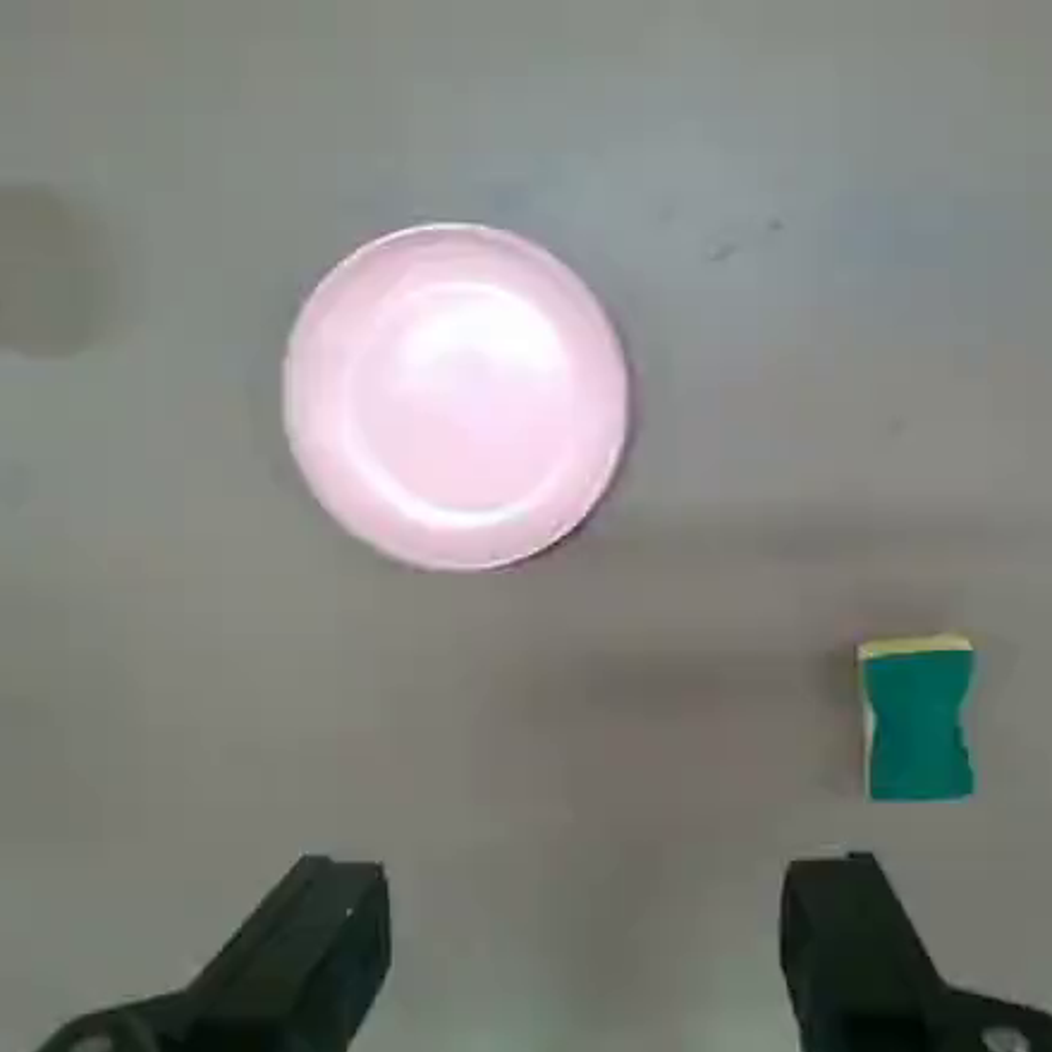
> Which way should the camera pan to push the sponge further from the centre of the view, left or right?
A) left B) right
A)
> If a gripper can open just wide enough to grasp the sponge, can it open wide enough to grasp the pink plate at pixel (457, 395)?
A) no B) yes
A)
> In the sentence 'the sponge is ___ than the pink plate at pixel (457, 395)', which word makes the sentence true, bigger or smaller?
A) smaller B) bigger
A)
> If a pan meant to centre the sponge went the right way but far too far, which edge of the view would the sponge drift toward, right or left?
A) left B) right
A)
